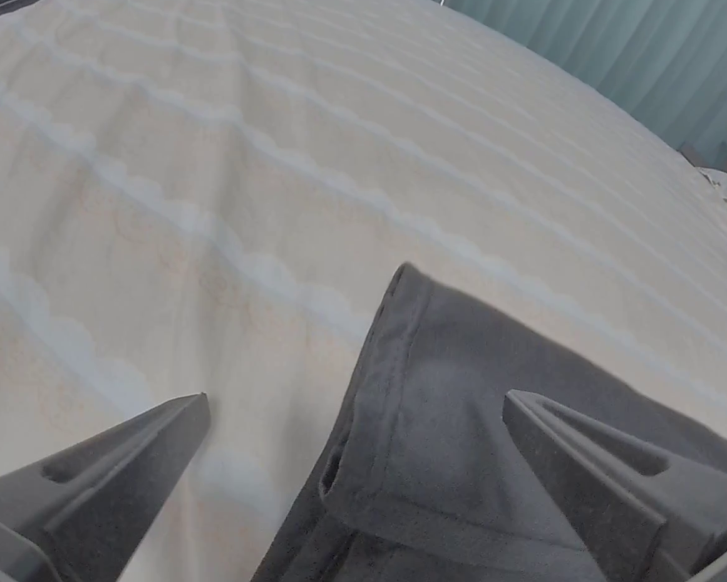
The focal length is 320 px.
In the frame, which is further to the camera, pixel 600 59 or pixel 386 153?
pixel 600 59

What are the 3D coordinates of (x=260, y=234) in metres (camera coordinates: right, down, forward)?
(-0.050, -0.027, 0.152)

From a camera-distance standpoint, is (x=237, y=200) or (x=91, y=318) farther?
(x=237, y=200)

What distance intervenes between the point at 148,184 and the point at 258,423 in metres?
0.127

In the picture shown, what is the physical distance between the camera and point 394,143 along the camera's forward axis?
8.98 inches

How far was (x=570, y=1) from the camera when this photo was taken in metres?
0.844

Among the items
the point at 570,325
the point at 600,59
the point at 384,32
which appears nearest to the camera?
the point at 570,325

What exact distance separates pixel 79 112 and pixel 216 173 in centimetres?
11.4

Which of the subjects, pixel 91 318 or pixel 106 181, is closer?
pixel 91 318

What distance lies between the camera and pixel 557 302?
19.3 centimetres

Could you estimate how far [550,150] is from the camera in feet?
1.075

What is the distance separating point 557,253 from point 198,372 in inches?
9.38

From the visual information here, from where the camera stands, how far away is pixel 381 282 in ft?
0.526

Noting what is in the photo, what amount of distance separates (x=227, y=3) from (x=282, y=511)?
520mm

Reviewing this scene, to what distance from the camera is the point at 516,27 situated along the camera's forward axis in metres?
1.014

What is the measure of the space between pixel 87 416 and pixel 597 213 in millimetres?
401

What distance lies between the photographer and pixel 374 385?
129mm

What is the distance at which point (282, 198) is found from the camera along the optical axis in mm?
167

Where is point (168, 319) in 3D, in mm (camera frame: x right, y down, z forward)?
(-74, 13, 113)

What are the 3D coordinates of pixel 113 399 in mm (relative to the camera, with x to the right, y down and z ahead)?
(-85, 40, 93)

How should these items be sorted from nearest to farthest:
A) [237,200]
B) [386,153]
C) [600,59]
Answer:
[237,200], [386,153], [600,59]

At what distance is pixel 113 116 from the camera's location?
15.2cm

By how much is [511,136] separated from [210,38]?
1.089ft
